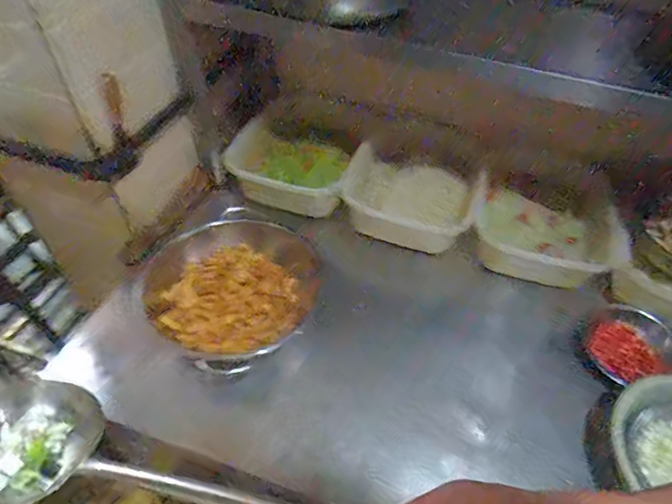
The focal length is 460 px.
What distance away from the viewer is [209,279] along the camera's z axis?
2.700ft

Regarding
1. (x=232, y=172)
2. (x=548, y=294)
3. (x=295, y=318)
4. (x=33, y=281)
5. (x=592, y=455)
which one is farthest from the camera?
(x=33, y=281)

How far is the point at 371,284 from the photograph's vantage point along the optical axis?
870mm

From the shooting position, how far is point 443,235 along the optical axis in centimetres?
88.6

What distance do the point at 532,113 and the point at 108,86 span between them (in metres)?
0.687

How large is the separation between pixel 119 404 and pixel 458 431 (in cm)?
50.4

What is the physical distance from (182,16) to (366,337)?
0.645 meters

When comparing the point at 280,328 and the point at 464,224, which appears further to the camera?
the point at 464,224

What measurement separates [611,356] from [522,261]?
0.216 m

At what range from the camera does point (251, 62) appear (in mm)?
866

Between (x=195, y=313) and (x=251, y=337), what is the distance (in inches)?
3.96

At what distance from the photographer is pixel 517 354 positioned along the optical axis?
30.95 inches

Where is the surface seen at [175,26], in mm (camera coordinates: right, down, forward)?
(-283, -398, 839)

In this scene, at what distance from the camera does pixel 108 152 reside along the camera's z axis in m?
0.816

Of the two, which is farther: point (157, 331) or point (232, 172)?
point (232, 172)

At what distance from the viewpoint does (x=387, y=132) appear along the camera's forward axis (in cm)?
92.0

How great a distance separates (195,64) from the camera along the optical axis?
88.1 centimetres

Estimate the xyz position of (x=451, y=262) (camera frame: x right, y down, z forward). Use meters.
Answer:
(0.232, 0.021, 0.919)

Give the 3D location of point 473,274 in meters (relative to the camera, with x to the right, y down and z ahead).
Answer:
(0.276, 0.046, 0.915)

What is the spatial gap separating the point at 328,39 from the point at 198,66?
0.268 m

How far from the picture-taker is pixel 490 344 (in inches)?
31.25

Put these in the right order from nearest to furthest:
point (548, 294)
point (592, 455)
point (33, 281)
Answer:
1. point (592, 455)
2. point (548, 294)
3. point (33, 281)

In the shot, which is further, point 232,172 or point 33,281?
point 33,281
